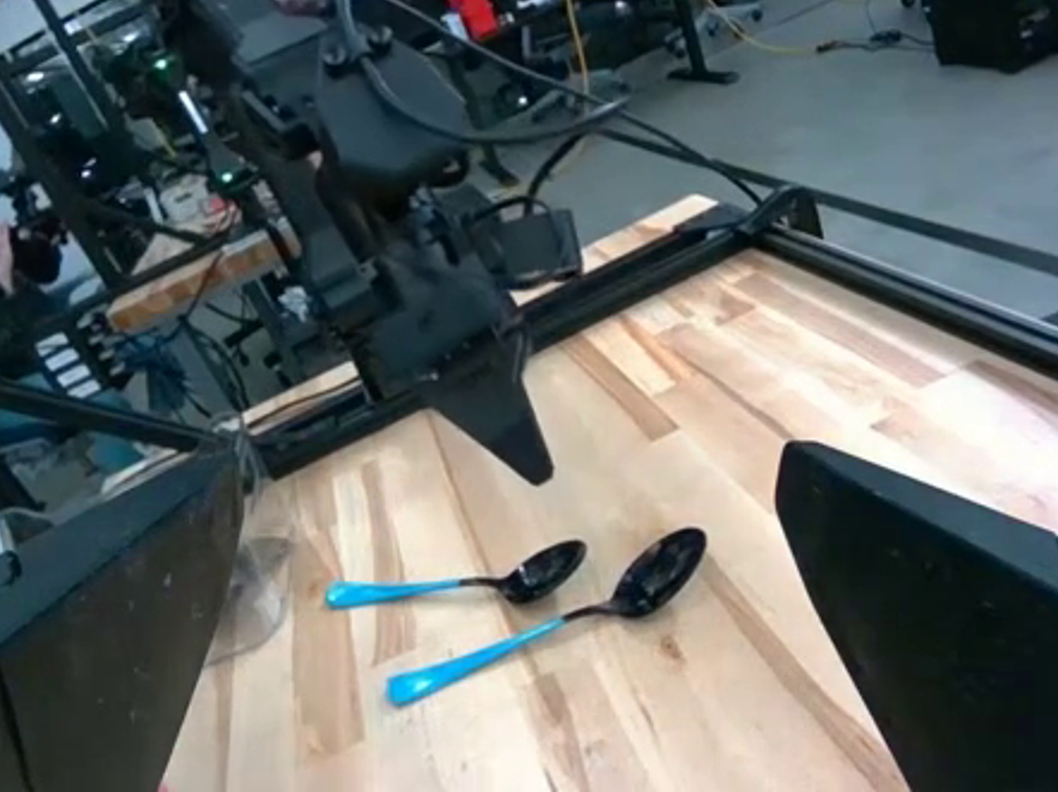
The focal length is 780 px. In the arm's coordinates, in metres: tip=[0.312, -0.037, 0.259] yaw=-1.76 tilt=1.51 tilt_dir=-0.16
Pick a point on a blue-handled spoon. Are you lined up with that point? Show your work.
Blue-handled spoon: pixel (664, 565)
Spot straight below the gripper: below the picture
Error right in the picture ≈ 0.004 m
Error up in the picture ≈ 0.257 m
Picture right, in the arm's axes = (cos(yaw), sin(yaw)) = (cos(-1.76), sin(-1.76)) = (-0.188, -0.982)
Picture up, in the arm's axes = (-sin(yaw), cos(yaw)) = (0.982, -0.188)
Move = error right × picture right + error up × picture up = 0.004 × (-0.188, -0.982) + 0.257 × (0.982, -0.188) = (0.252, -0.052) m
New position = tip + move = (0.312, -0.037) + (0.252, -0.052) = (0.564, -0.089) m
Length of the move = √(0.252² + (-0.052)²) = 0.257 m
Lined up (within 0.02 m)? 0.257 ≥ 0.02, so no
